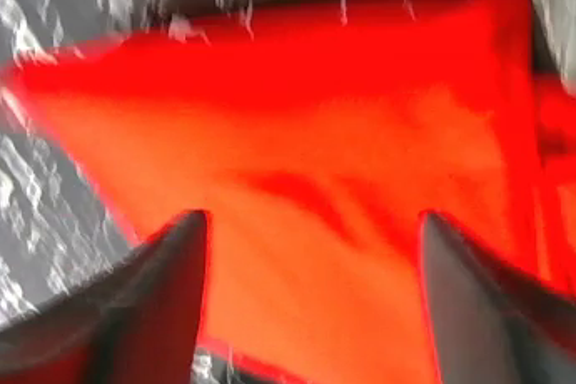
Q: What's the remaining forward stroke to the red cloth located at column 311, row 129 (centimetres)? Leave out the unit.
A: 6.8
